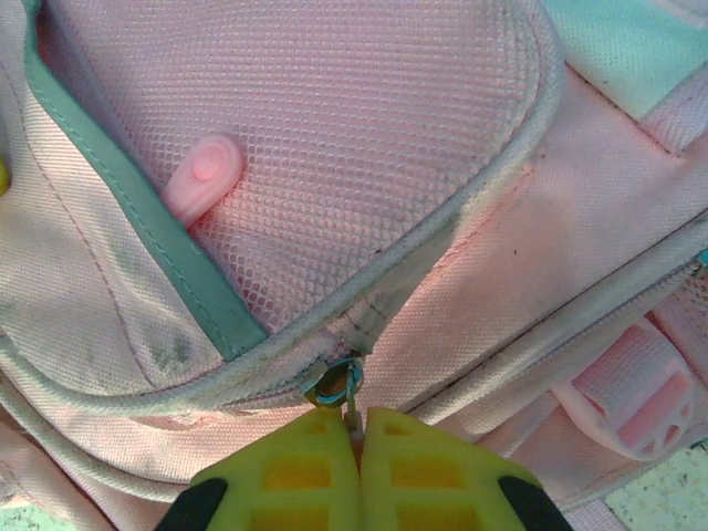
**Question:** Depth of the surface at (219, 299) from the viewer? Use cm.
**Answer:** 9.4cm

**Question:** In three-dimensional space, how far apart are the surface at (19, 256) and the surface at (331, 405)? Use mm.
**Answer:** 104mm

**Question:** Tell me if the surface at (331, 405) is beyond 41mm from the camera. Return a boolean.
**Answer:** True

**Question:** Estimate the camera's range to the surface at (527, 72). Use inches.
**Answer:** 3.4in

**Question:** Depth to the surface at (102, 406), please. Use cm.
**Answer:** 10.1cm

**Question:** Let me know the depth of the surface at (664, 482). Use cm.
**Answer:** 16.3cm

